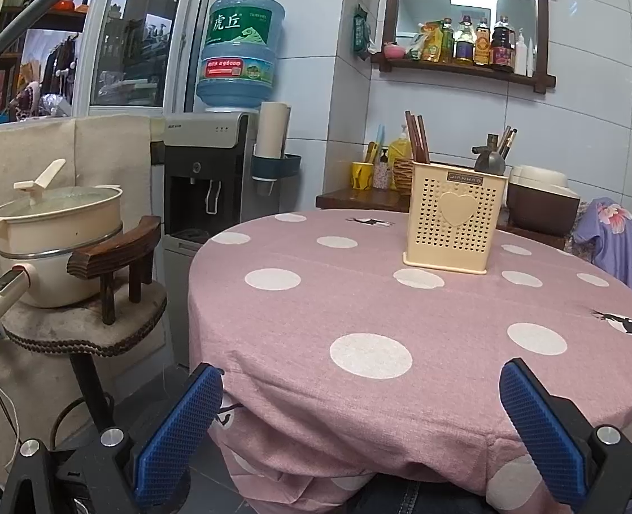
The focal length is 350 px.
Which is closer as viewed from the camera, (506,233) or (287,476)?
(287,476)

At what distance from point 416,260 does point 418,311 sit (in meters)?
0.16

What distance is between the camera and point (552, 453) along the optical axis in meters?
0.06

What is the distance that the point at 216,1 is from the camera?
88.8cm

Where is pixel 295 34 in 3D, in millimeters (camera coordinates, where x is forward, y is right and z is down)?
(1061, -99, -793)

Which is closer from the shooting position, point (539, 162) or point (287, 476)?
point (287, 476)

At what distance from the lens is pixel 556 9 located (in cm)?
92.6

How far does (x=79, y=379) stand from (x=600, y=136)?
192.0cm

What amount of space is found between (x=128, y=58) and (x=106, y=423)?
44.24 inches

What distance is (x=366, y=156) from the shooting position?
55.75 inches

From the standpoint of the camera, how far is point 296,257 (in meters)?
0.52

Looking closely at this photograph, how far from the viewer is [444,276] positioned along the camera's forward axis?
0.47 meters

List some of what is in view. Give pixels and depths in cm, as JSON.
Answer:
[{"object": "pink white-dotted cloth", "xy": [473, 338], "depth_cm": 31.4}]

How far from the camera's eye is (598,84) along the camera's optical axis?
37.44 inches

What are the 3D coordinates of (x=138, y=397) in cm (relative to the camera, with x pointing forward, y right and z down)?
(111.8, -69.3, 52.0)

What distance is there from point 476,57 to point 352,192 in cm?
75.1

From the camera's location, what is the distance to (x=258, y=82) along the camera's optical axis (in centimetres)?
99.7

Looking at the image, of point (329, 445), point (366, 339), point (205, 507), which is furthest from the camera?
point (205, 507)
